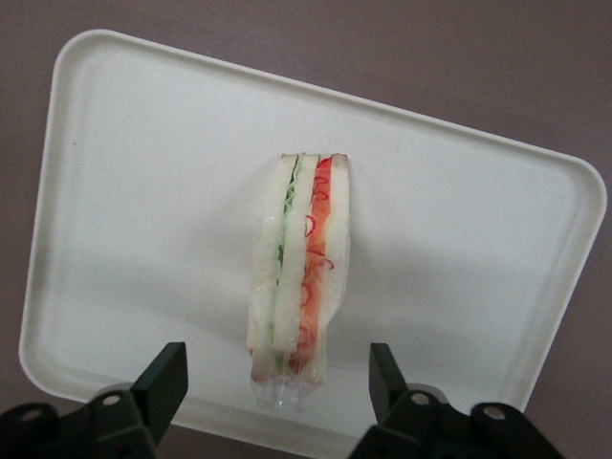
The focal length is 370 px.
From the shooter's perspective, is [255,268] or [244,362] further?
[244,362]

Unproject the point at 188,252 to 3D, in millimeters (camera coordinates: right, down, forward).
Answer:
(-87, 13, 271)

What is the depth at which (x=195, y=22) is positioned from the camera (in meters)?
0.245

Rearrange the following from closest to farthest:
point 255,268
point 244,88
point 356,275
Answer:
point 255,268, point 244,88, point 356,275

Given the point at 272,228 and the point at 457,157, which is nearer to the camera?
the point at 272,228

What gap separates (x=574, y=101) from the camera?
247 mm

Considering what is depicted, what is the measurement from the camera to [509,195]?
0.259 m

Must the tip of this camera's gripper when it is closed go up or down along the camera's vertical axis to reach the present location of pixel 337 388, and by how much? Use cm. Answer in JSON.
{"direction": "down", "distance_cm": 6.7}

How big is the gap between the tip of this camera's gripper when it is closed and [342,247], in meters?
0.065

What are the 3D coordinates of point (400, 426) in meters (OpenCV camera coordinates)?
(0.024, 0.050, 0.095)

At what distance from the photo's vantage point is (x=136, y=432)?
0.289ft

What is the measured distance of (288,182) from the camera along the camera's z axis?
222 millimetres

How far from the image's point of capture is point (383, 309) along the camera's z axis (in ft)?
0.901

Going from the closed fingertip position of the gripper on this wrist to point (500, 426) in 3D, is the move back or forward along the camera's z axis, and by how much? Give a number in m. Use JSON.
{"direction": "back", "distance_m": 0.069}

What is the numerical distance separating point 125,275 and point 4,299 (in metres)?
0.099

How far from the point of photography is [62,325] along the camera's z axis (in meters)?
0.283

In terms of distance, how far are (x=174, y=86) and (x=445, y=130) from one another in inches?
7.34

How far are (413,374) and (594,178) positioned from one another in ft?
0.617

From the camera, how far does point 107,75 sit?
0.251 meters

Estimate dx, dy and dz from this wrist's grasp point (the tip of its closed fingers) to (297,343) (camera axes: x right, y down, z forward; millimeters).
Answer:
(7, 2, 19)

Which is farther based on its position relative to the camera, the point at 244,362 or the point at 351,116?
the point at 244,362

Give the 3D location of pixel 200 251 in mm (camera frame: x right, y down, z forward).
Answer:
(-79, 13, 270)

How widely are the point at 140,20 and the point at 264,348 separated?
0.227m

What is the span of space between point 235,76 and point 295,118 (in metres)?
0.049

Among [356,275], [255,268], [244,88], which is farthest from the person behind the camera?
[356,275]

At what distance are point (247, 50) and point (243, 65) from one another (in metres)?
0.010

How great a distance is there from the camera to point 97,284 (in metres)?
0.276
